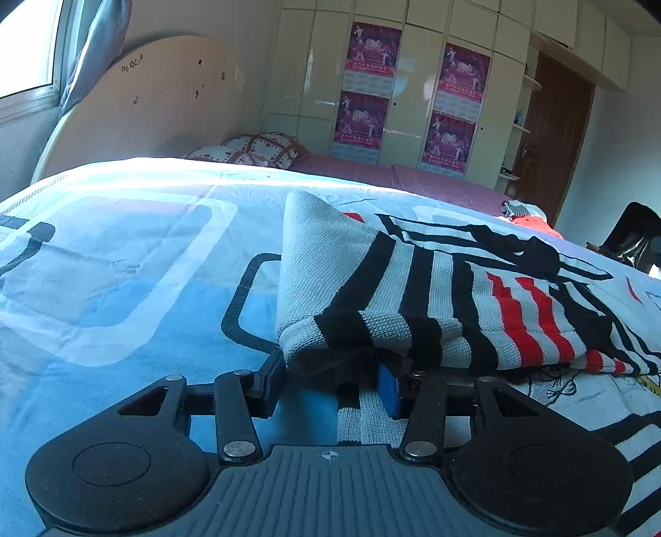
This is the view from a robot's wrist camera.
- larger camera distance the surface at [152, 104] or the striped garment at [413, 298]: surface at [152, 104]
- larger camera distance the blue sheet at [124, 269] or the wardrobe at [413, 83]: wardrobe
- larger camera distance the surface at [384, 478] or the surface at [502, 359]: surface at [502, 359]
